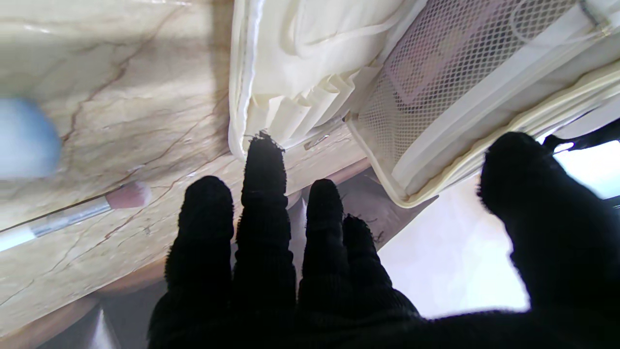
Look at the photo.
the point at (410, 179) depth from viewpoint: 254 mm
the makeup brush at (77, 213) compared to the point at (553, 61), nearer: The point at (553, 61)
the point at (284, 108) / the makeup brush at (77, 213) distance: 153 mm
true distance the point at (456, 295) to the point at (45, 52): 756 mm
